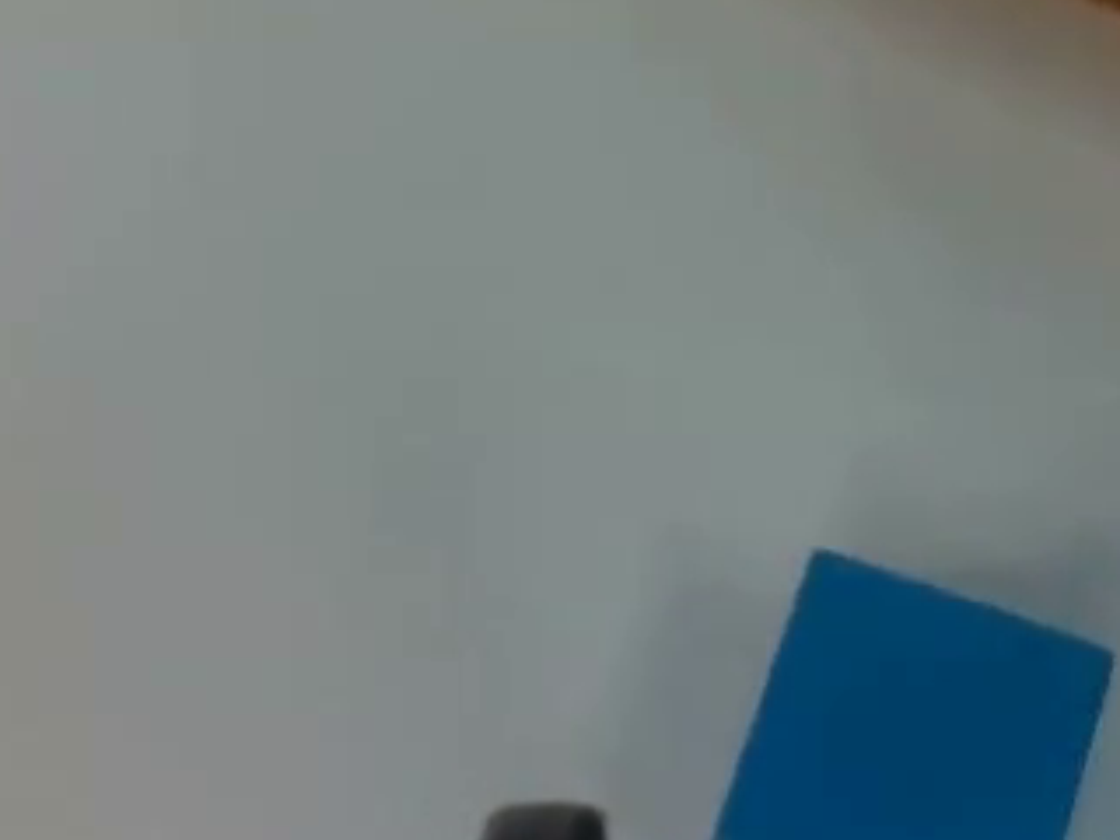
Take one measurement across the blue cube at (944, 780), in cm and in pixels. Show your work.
Real size ≈ 4.8 cm
Edges: (758, 715), (1066, 823)
Apparent size = sqrt((1066 - 758)^2 + (823 - 715)^2) = 326 px
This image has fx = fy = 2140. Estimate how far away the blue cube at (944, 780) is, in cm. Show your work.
Depth = focal length * real size / apparent size = 2140 * 4.8 / 326 = 31.5 cm
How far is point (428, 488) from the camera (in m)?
0.39
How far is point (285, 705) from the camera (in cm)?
37.0
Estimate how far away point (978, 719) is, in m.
0.32
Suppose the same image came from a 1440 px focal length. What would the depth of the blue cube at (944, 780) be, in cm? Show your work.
Depth = focal length * real size / apparent size = 1440 * 4.8 / 326 = 21.2 cm
